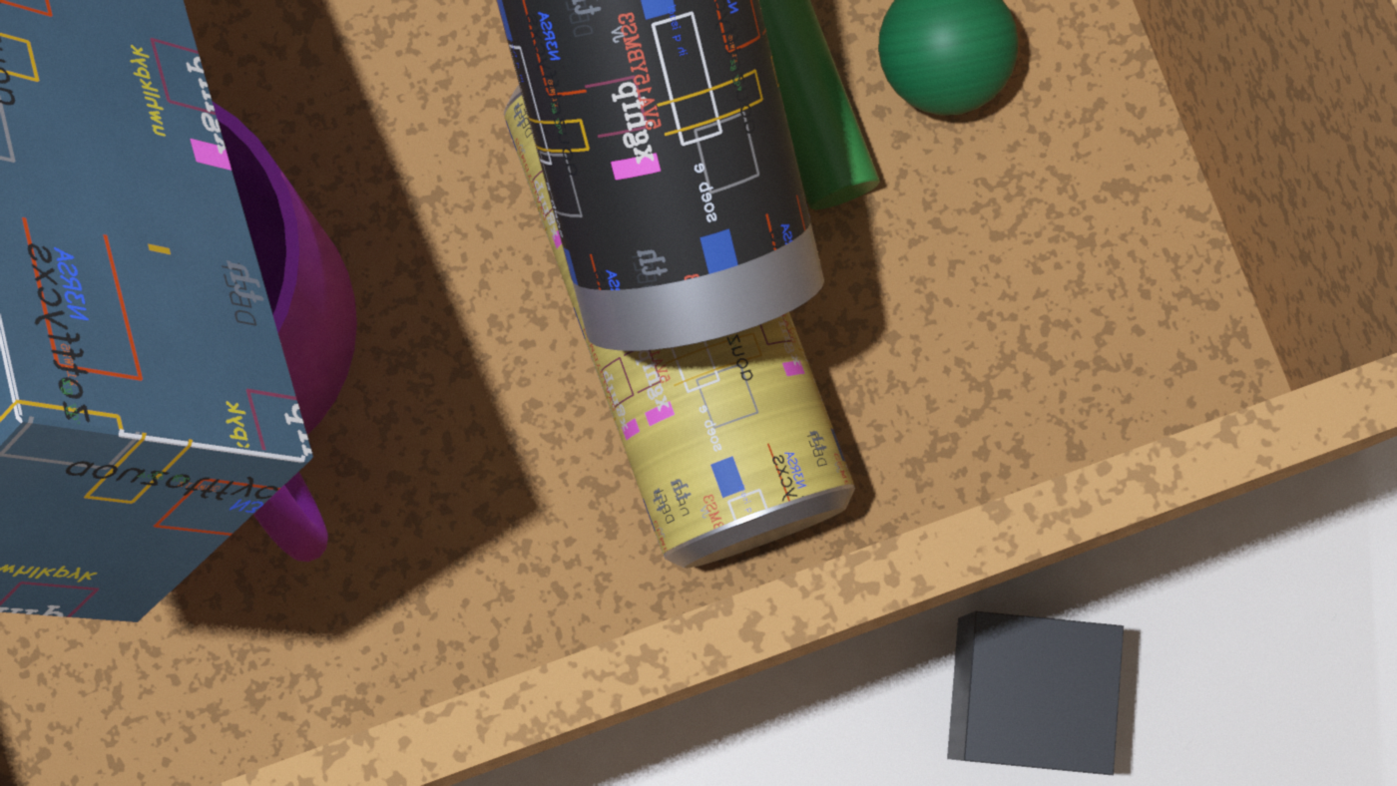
The range from the camera to the block at pixel (1036, 692) is 23.1 in.
Comparing the point at (141, 295) and the point at (1025, 714), the more distant object is the point at (1025, 714).
Measured point to point, the ball at pixel (948, 52) and the block at pixel (1036, 692) are 6.7 in apart.
Relative to the camera, the point at (297, 185) sits at a depth of 25.2 in.
The segment joining the point at (1025, 714) and the point at (589, 385) has a length of 5.8 in.
